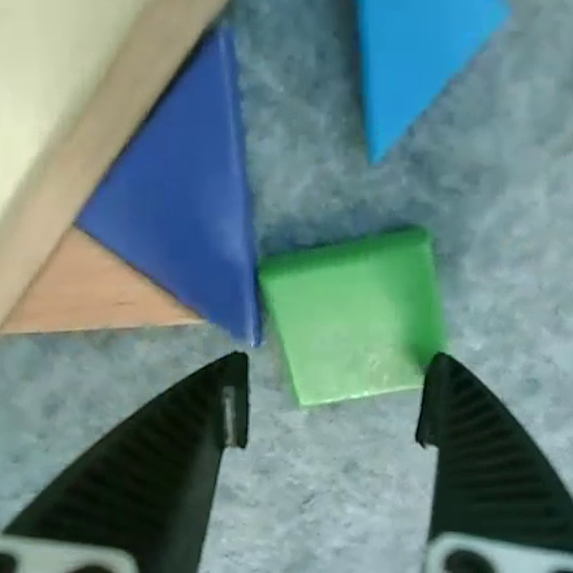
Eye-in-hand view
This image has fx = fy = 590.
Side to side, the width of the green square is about 0.034 m.
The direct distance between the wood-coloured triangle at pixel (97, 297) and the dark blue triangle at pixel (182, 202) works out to 0.029 m.
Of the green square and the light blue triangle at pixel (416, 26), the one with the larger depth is the green square.
